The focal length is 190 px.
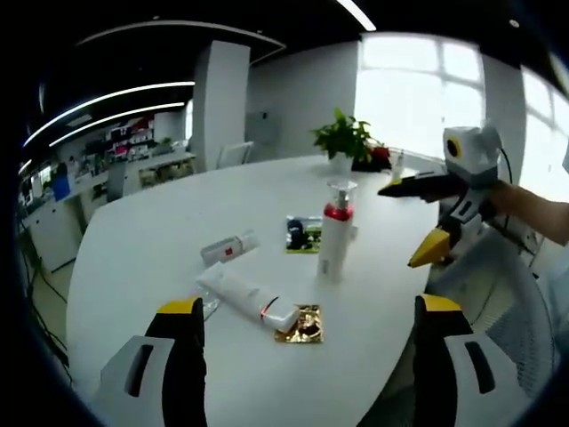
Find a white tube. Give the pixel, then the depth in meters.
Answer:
(248, 298), 0.235 meters

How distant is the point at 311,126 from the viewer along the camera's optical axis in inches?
99.18

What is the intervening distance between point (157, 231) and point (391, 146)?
7.873 feet

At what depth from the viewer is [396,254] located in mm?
379

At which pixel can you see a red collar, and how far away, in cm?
[338, 213], 25.6 cm

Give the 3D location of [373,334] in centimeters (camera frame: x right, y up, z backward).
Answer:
(9.7, -15.8, -21.2)

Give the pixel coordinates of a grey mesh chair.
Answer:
[499, 293]

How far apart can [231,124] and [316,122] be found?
4.140 ft

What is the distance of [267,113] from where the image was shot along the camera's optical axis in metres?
2.85

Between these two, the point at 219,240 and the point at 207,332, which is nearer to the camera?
the point at 207,332

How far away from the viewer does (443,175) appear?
206 millimetres

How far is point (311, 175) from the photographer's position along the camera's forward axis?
97.9 centimetres

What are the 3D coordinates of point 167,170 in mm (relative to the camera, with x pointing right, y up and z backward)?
(-2866, 1032, -3132)

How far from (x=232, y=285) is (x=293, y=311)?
0.11m

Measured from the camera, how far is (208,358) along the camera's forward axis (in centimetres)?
16.4

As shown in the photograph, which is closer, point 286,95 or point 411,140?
point 411,140

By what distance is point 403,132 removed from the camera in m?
1.88

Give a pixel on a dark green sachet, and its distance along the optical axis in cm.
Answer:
(303, 234), 43.5 cm

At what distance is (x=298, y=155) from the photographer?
2823 millimetres

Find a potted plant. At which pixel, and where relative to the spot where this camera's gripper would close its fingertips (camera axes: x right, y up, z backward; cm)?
(343, 139), offset (22.5, 49.1, -83.5)

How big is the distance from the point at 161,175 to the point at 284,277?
4.16 m

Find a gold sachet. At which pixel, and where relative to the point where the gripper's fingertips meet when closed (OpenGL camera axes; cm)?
(301, 325), offset (0.1, -9.3, -10.3)

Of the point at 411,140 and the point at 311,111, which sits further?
the point at 311,111
